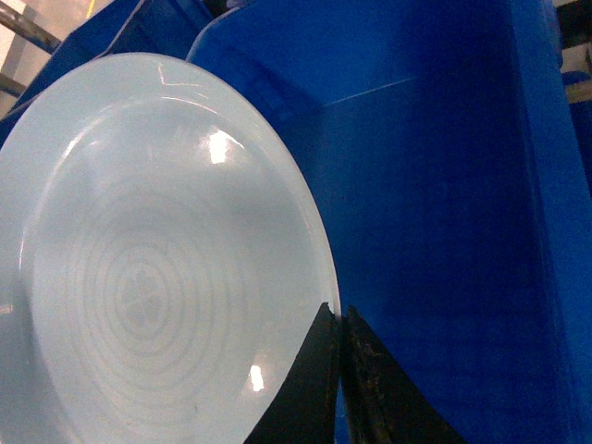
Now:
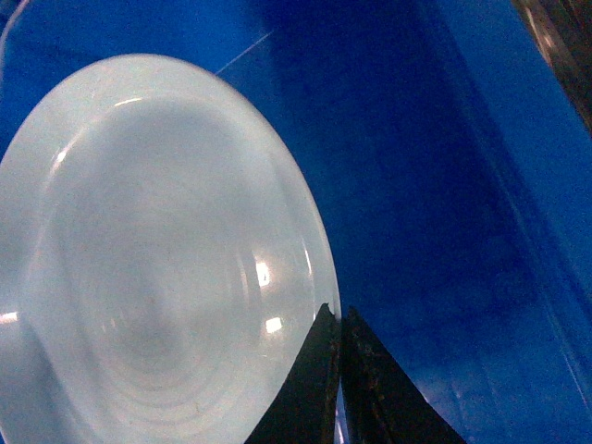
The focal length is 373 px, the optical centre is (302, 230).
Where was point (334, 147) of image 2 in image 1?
[415, 182]
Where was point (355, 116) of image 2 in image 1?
[440, 164]
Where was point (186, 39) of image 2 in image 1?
[326, 69]
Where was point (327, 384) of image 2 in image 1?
on the gripper
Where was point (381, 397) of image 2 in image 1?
on the gripper
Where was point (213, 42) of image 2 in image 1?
[345, 77]
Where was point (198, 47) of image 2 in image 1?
[332, 78]
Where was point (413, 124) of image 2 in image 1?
[486, 183]
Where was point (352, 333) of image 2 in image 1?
on the gripper
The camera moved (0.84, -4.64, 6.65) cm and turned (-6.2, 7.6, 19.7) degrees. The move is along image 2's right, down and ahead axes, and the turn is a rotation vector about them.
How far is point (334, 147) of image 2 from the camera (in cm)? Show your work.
Same point in image 1: (415, 182)
Lens distortion: small
Corrected for the turn = (415, 182) rotated by (6.2, -7.6, -19.7) degrees = (336, 116)
Shift in y = 116 - 147 = -31 px
Pixels from centre = 116 - 230 = -114 px
Depth = (focal length · move down - pixels from centre · move ahead) / shift = (373 · (-4.64) - (-114) · 6.65) / (-31) = (-1730.72 - (-758.1)) / (-31) = -972.62 / (-31) = 31.4 cm
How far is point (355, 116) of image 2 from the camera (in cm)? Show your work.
Same point in image 1: (440, 164)
Lens distortion: small
Corrected for the turn = (440, 164) rotated by (6.2, -7.6, -19.7) degrees = (354, 91)
Shift in y = 91 - 116 = -25 px
Pixels from centre = 91 - 230 = -139 px
Depth = (focal length · move down - pixels from centre · move ahead) / shift = (373 · (-4.64) - (-139) · 6.65) / (-25) = (-1730.72 - (-924.35)) / (-25) = -806.37 / (-25) = 32.3 cm
